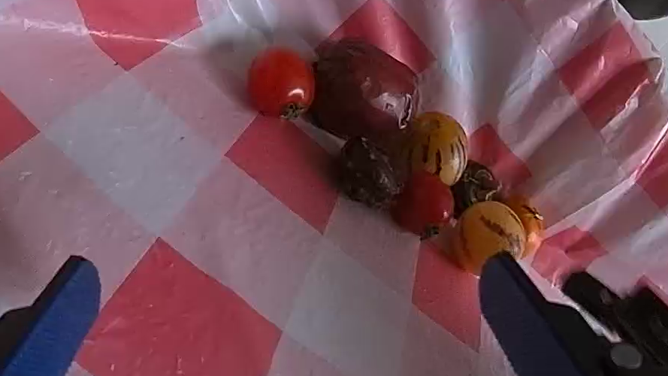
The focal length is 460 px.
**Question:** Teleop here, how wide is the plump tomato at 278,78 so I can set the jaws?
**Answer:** 33 mm

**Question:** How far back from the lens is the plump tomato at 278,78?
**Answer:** 220 mm

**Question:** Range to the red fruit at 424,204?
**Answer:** 228 mm

